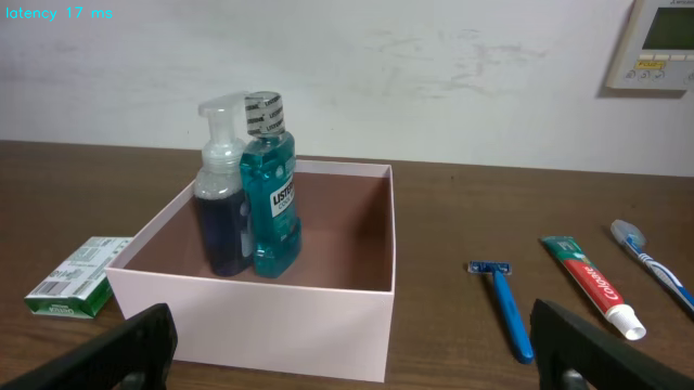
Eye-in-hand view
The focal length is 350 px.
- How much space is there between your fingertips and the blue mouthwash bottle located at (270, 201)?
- 23.1 centimeters.
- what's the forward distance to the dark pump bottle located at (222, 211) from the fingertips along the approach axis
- 21.0 centimeters.
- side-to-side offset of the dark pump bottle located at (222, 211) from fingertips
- 11.1 centimeters to the left.
